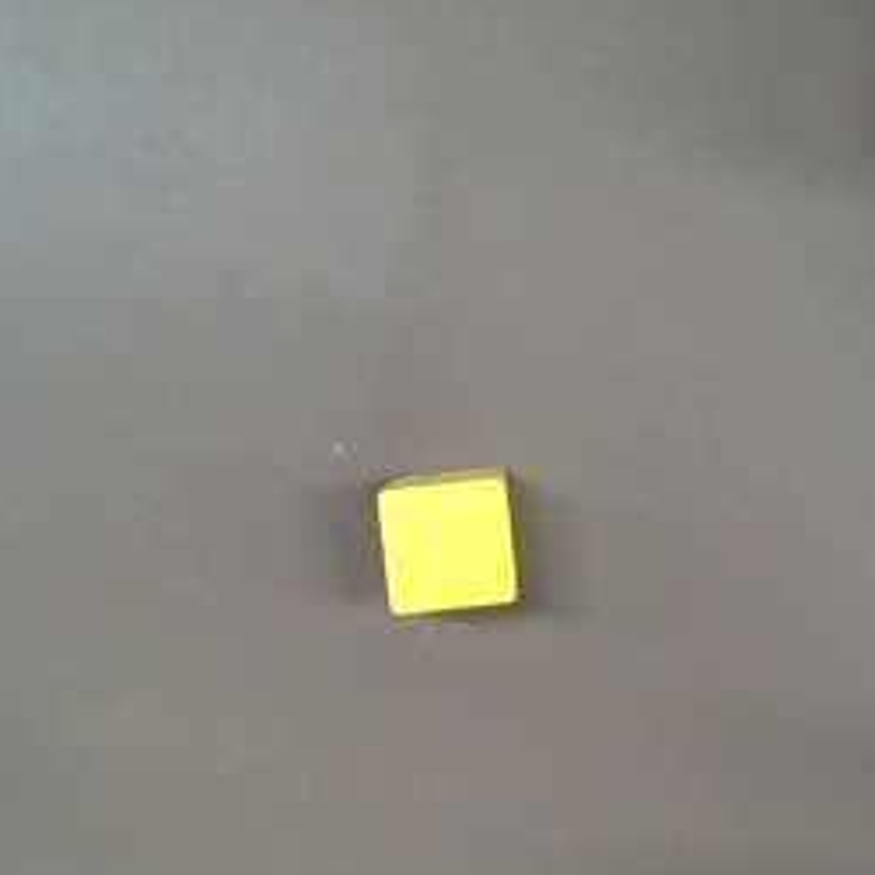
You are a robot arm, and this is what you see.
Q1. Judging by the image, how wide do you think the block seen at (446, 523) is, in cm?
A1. 5.1 centimetres, roughly.

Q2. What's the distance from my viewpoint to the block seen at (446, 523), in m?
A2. Somewhere near 0.521 metres.

